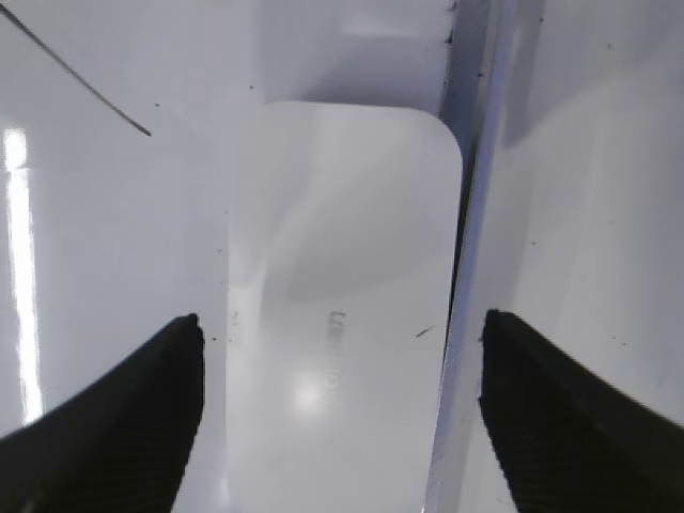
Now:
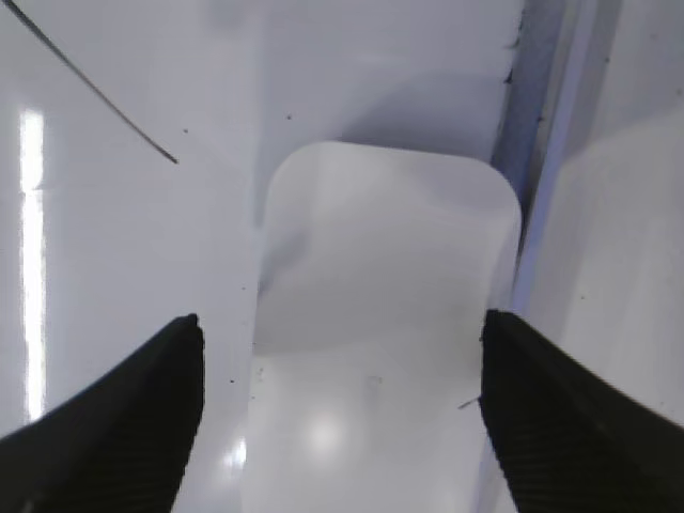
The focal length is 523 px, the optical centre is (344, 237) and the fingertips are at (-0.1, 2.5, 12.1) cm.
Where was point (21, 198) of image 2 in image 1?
[7, 177]
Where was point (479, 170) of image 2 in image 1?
[427, 122]
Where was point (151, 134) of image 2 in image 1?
[124, 109]
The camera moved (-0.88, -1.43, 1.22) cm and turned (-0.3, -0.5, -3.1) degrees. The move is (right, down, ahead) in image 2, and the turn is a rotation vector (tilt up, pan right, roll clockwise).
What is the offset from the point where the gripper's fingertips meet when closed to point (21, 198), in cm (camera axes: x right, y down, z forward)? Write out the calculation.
In image 1: (7, 177)
Lens distortion: small
Corrected for the turn = (7, 177) rotated by (0.3, 0.5, 3.1) degrees = (17, 157)
Shift in y = 157 - 198 = -41 px
Pixels from centre = 157 - 237 = -80 px
Depth = (focal length · move down - pixels from centre · move ahead) / shift = (523 · (-1.43) - (-80) · 1.22) / (-41) = (-747.89 - (-97.6)) / (-41) = -650.29 / (-41) = 15.9 cm
Right of the camera = (x - centre x) · depth / focal length = (21 - 344) · 15.9 / 523 = -9.8 cm
Down from the camera = (y - centre y) · depth / focal length = (198 - 237) · 15.9 / 523 = -1.2 cm
From the fingertips = (right, down, depth) - fingertips = (-9.8, -1.2, 15.9) - (-0.1, 2.5, 12.1) = (-9.7, -3.7, 3.8) cm
Between the fingers? no
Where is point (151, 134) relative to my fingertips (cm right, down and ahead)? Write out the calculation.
In image 1: (124, 109)
Lens distortion: small
Corrected for the turn = (124, 109) rotated by (0.3, 0.5, 3.1) degrees = (136, 95)
Shift in y = 95 - 134 = -39 px
Pixels from centre = 95 - 237 = -142 px
Depth = (focal length · move down - pixels from centre · move ahead) / shift = (523 · (-1.43) - (-142) · 1.22) / (-39) = (-747.89 - (-173.24)) / (-39) = -574.65 / (-39) = 14.7 cm
Right of the camera = (x - centre x) · depth / focal length = (151 - 344) · 14.7 / 523 = -5.4 cm
Down from the camera = (y - centre y) · depth / focal length = (134 - 237) · 14.7 / 523 = -2.9 cm
From the fingertips = (right, down, depth) - fingertips = (-5.4, -2.9, 14.7) - (-0.1, 2.5, 12.1) = (-5.3, -5.4, 2.6) cm
Between the fingers? no
